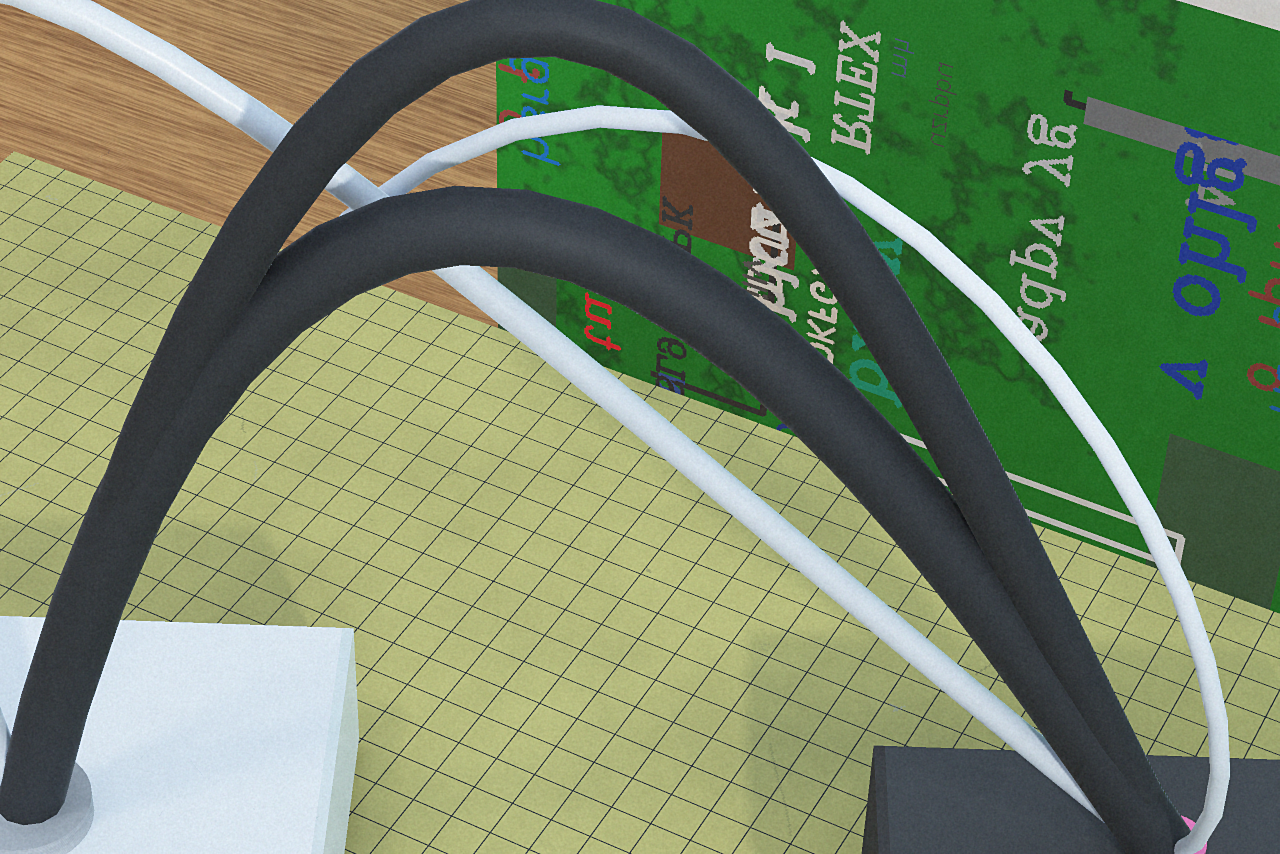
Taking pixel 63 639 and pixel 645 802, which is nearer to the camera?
pixel 63 639

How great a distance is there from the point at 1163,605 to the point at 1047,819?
110mm

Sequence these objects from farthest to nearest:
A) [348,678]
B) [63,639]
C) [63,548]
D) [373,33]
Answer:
[373,33] → [63,548] → [348,678] → [63,639]

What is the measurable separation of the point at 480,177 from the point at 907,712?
125.4cm

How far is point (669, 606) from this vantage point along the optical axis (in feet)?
2.204

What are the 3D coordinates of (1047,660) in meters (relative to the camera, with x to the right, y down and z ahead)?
(0.071, 0.041, 0.528)

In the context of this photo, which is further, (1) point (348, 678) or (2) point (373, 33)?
(2) point (373, 33)

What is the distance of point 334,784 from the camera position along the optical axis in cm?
58.8

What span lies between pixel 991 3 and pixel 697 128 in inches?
20.62

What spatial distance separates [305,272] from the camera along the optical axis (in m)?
0.468

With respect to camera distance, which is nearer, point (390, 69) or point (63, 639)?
point (390, 69)

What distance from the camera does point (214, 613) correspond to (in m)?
0.667

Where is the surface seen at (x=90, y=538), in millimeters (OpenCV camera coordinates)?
(-93, 19, 512)

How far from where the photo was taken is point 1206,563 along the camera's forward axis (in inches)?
41.14

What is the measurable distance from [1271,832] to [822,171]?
18.9cm

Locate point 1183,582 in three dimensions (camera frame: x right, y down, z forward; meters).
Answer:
(0.088, 0.025, 0.488)

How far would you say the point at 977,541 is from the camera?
510 millimetres

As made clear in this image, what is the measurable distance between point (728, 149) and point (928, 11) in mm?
531

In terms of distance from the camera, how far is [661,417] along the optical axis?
51.2 centimetres

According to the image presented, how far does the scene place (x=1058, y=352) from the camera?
1.022 m

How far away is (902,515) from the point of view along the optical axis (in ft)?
1.644

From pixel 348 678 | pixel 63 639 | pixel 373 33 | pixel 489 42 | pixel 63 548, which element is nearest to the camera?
pixel 489 42

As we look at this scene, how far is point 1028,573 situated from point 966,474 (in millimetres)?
27
